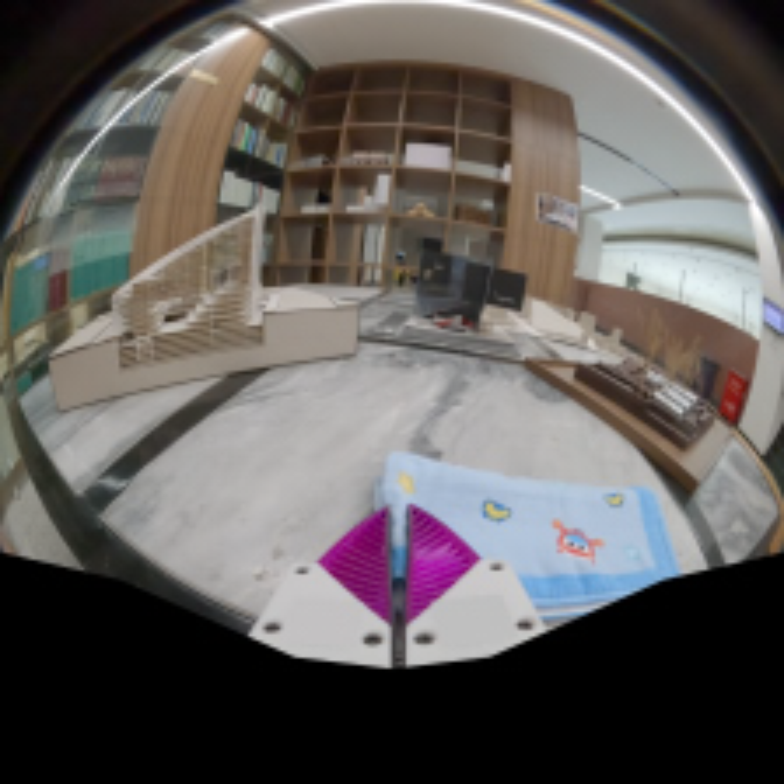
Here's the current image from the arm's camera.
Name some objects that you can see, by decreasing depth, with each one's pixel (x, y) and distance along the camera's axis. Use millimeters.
1. book: [383, 183]; 2358 mm
2. white storage box: [421, 155]; 2291 mm
3. black computer monitor: [446, 285]; 846 mm
4. black computer monitor: [505, 288]; 681 mm
5. white architectural model: [201, 309]; 359 mm
6. light blue towel: [575, 551]; 167 mm

